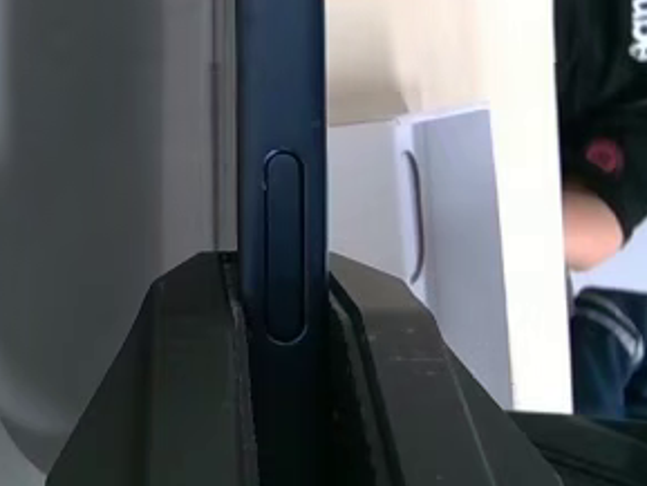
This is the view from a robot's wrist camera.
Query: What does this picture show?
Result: It shows a close-up of a dark gripper holding a thin, dark blue object that looks like a phone seen from its edge, with part of a person in the background.
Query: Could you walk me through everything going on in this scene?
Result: A dark gripper is holding a slim, dark blue object upright, with a long rounded button-like outline on its edge. Behind it are a pale surface and a white box-like object with a narrow curved slot, while a smooth grey shape fills the left side. At the right edge, part of a person in a black top and dark blue legwear can be seen.
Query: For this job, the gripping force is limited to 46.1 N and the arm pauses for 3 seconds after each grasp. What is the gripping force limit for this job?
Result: The gripping force is limited to 46.1 N.
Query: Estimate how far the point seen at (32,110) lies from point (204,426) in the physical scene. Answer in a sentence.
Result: The distance of point (204,426) from the point seen at (32,110) is about 0.067 meters.
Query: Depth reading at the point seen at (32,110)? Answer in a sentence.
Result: The point seen at (32,110) lies at roughly 0.115 meters from the camera.
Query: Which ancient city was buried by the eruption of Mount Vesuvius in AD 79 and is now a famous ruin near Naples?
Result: That city was Pompeii.
